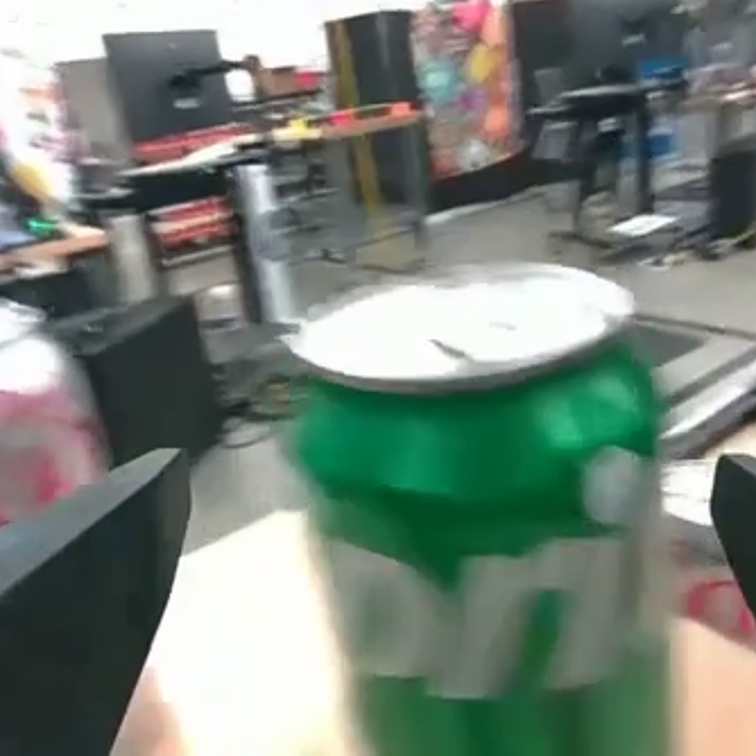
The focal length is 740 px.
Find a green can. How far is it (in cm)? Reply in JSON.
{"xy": [483, 510], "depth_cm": 11.5}
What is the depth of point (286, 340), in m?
3.460
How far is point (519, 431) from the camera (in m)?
0.115
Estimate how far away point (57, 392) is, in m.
0.175
